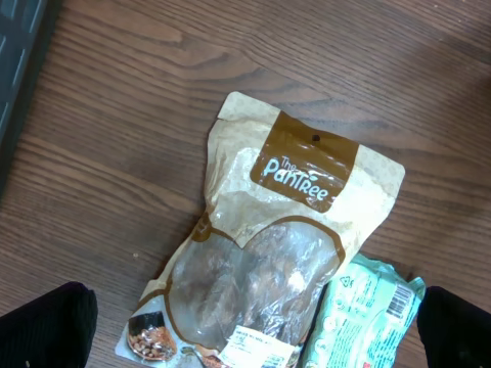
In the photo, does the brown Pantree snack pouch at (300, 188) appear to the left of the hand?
no

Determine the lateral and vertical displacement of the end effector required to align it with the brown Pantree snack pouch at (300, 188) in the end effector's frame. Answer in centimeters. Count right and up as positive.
(3.6, -4.1)

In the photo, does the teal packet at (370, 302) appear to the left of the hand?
no

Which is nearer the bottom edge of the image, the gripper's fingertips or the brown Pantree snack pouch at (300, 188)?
the gripper's fingertips

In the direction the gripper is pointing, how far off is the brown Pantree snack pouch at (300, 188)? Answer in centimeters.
15.4

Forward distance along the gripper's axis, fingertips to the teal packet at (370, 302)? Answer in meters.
0.129

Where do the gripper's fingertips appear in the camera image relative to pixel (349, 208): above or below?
below

